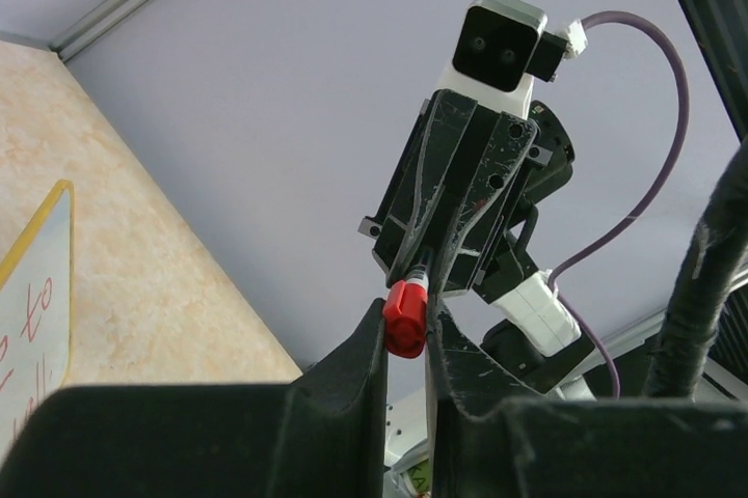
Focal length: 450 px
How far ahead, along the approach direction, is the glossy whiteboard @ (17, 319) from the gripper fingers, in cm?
Looks like 5.3 cm.
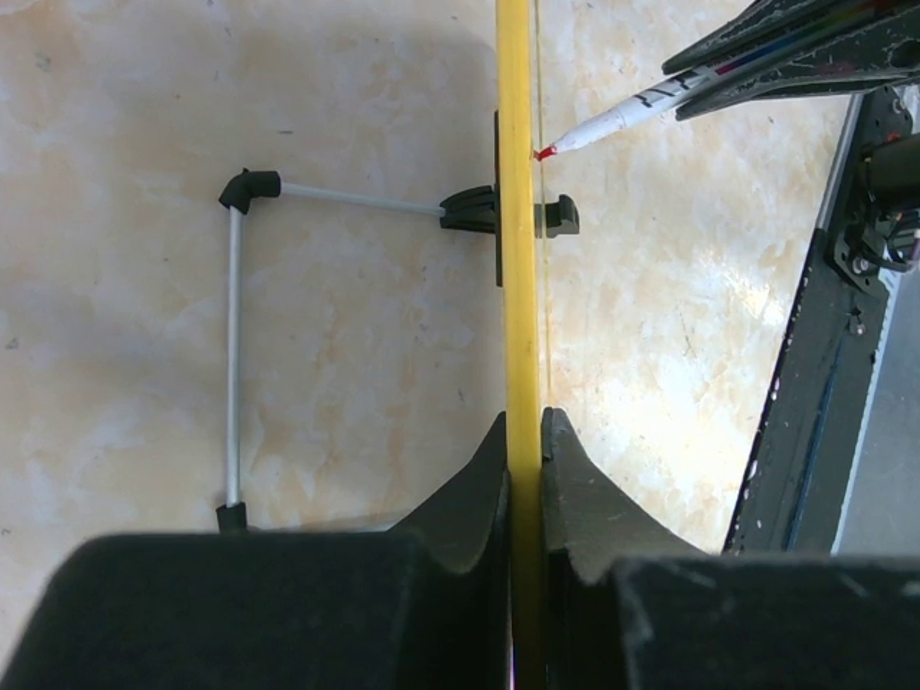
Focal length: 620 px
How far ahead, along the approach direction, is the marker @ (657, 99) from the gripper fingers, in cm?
Looks like 13.3 cm.
